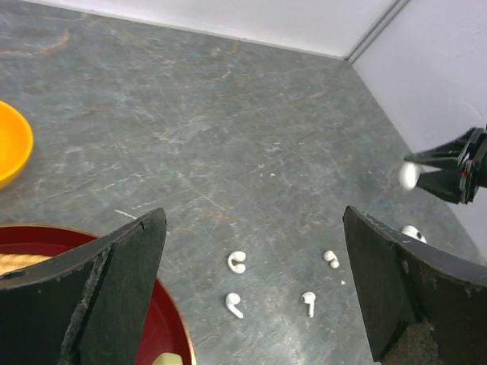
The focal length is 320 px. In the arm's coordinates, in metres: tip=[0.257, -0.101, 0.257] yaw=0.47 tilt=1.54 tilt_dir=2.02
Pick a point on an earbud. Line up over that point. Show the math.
Earbud: at (232, 300)
Spot straight below the gripper: (148, 322)
Offset right in the picture ≈ 0.090 m
Offset up in the picture ≈ 0.032 m
Picture right, in the arm's axes = (cos(yaw), sin(yaw)) = (cos(0.47), sin(0.47)) = (0.892, 0.453)
Picture up, in the arm's axes = (-sin(yaw), cos(yaw)) = (-0.453, 0.892)
Move = offset right * picture right + offset up * picture up = 0.090 * (0.892, 0.453) + 0.032 * (-0.453, 0.892) = (0.066, 0.069) m
Goal = tip + move = (0.257, -0.101) + (0.066, 0.069) = (0.323, -0.032) m
Distance to move = sqrt(0.066^2 + 0.069^2) = 0.095 m
Already lined up (within 0.02 m)? 0.095 >= 0.02, so no
